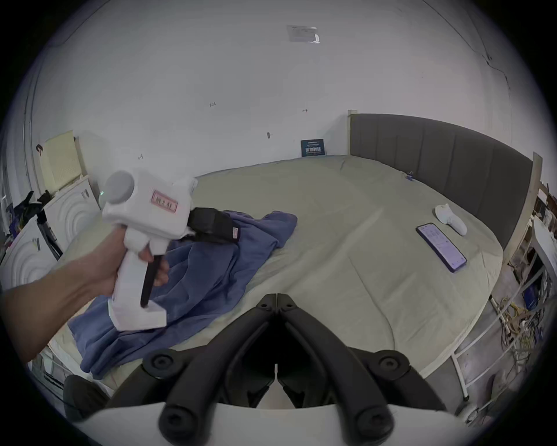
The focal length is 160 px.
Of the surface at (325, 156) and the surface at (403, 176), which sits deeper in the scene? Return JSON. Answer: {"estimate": "surface at (325, 156)"}
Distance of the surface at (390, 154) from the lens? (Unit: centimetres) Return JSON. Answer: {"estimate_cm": 66.8}
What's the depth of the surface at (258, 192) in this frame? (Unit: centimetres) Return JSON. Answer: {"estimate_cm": 61.8}
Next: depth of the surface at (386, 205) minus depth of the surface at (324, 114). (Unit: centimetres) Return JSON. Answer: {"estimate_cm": -54.7}
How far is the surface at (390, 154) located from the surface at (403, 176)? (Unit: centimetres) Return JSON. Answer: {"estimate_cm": 17.5}
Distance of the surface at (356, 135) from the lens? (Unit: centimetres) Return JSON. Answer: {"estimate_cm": 93.5}
